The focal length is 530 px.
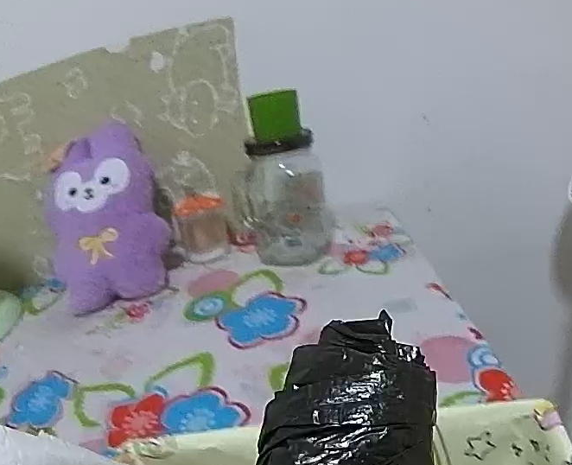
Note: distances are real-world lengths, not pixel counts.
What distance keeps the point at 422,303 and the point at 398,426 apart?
1.228 feet

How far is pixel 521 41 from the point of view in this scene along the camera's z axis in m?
0.649

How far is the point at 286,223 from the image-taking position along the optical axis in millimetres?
561

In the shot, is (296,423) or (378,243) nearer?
(296,423)

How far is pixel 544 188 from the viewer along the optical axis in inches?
28.70

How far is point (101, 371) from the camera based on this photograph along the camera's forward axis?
1.499 feet

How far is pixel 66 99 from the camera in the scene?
0.625 m

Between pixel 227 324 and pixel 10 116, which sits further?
pixel 10 116

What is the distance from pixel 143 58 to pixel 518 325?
693 mm

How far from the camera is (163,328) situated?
504 millimetres

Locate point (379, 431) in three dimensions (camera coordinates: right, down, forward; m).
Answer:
(0.020, 0.042, 0.106)

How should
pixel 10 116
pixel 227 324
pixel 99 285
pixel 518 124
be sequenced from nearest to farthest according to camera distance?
1. pixel 227 324
2. pixel 99 285
3. pixel 10 116
4. pixel 518 124

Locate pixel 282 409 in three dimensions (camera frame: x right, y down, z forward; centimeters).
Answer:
(-0.1, 4.0, 11.8)

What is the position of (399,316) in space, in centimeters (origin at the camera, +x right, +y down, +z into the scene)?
(9.9, 7.2, 45.3)

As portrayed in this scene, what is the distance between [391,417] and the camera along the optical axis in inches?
4.24

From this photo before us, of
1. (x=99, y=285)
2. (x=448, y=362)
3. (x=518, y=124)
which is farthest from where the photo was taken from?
(x=518, y=124)

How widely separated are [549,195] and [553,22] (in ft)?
0.867

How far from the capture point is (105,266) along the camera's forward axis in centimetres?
55.7

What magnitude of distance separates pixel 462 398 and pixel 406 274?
196mm

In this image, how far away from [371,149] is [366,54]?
128 millimetres

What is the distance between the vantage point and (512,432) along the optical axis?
0.201 metres

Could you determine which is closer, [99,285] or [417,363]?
[417,363]

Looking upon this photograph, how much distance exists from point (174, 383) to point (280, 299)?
0.142 metres
